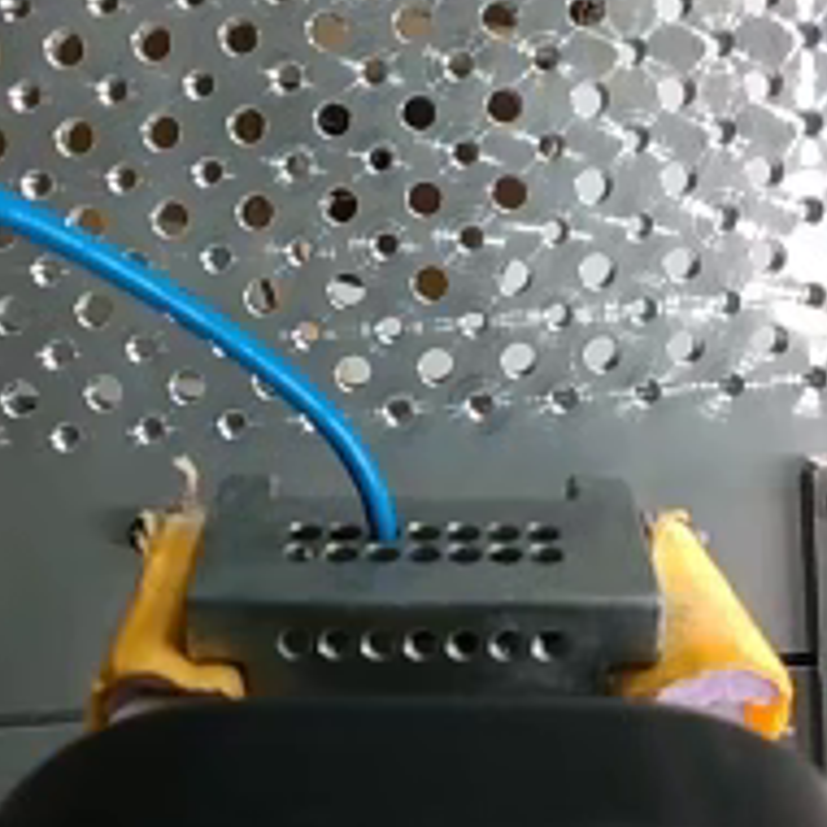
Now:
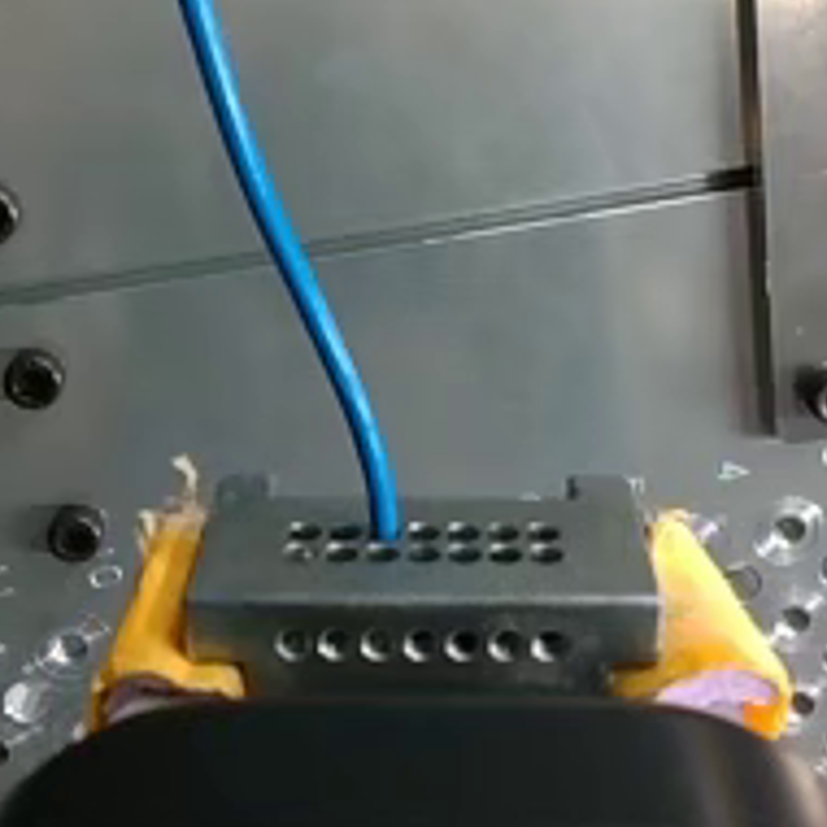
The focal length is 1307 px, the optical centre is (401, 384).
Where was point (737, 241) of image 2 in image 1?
[802, 703]
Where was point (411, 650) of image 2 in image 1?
moved
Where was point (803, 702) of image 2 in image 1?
out of view
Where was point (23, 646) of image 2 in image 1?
out of view
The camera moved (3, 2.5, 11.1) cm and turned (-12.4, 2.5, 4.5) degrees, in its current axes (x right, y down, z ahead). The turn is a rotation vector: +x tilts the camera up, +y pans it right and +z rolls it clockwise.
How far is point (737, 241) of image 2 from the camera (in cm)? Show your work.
Match in image 1: (802, 703)
Lens distortion: small
With the camera's turn undone = (802, 703) rotated by (12.4, -2.5, -4.5) degrees = (743, 383)
Disparity in y = 383 - 241 = 142 px
Pixels from centre = 383 - 384 = -1 px
Depth = (focal length · move down - pixels from centre · move ahead) / disparity = (1307 · 2.5 - (-1) · 11.1) / 142 = (3267.5 - (-11.1)) / 142 = 3278.6 / 142 = 23.1 cm
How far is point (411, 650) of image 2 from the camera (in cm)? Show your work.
Match in image 1: it moved, so can't triangulate
Depth ≈ 11.1 cm
